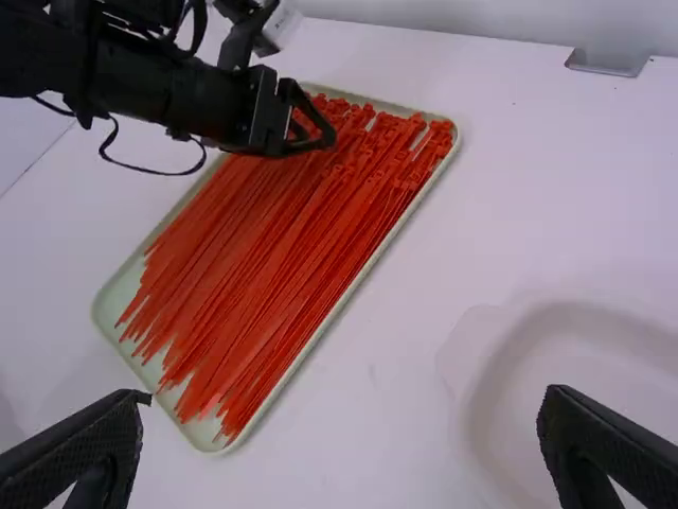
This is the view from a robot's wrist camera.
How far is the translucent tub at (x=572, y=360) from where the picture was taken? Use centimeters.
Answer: 27.4 cm
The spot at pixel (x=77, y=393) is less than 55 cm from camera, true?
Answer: yes
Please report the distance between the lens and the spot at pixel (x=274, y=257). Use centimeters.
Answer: 39.8 cm
